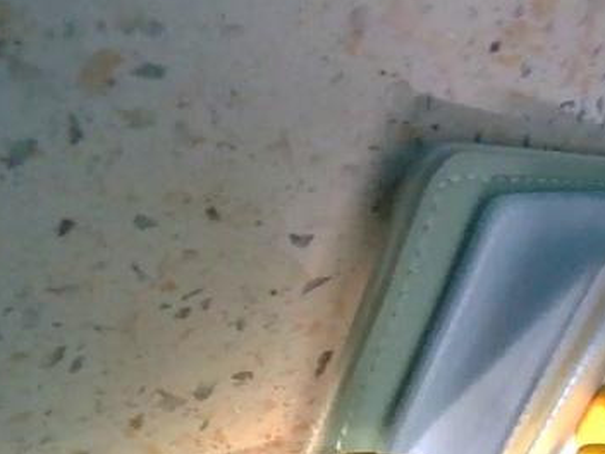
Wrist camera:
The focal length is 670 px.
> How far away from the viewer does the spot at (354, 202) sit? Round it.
8 cm.
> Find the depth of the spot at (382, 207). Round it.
8 cm.
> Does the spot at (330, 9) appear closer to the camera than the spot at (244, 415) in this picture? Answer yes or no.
Yes.
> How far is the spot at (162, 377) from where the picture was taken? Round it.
8 cm.
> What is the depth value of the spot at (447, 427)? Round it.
11 cm.
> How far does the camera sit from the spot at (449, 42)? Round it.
7 cm.
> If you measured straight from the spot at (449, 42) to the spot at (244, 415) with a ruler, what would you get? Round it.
5 cm.
